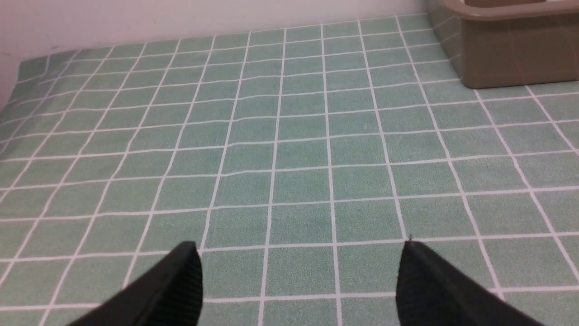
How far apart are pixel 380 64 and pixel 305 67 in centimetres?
8.6

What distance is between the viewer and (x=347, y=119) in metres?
0.393

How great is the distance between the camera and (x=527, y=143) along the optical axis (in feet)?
1.053

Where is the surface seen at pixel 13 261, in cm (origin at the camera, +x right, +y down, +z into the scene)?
(-21.8, 7.4, 32.2)

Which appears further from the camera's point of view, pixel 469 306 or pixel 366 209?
pixel 366 209

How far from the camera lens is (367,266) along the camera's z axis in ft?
0.893

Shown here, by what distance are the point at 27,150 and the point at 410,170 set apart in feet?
1.279

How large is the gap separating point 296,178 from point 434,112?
0.471 ft

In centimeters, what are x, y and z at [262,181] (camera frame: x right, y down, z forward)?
(-2.4, 1.1, 34.8)

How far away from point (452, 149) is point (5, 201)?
39.9 cm

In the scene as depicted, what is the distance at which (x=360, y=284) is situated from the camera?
0.867ft

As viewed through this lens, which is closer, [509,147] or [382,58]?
[509,147]

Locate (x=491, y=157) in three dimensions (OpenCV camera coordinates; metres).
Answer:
(0.154, -0.008, 0.316)

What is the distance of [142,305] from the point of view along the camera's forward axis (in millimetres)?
81

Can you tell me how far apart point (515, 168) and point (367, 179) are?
0.353ft

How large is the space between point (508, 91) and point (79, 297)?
0.396 meters

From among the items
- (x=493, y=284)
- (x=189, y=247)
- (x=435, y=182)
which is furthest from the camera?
(x=435, y=182)

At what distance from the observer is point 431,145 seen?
1.123 ft

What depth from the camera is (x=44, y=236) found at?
337mm

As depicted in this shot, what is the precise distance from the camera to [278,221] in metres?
0.313

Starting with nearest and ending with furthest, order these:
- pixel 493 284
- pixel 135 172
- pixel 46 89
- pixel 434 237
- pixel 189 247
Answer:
pixel 189 247 → pixel 493 284 → pixel 434 237 → pixel 135 172 → pixel 46 89

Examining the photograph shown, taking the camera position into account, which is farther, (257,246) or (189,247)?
(257,246)

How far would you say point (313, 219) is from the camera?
30.9 cm
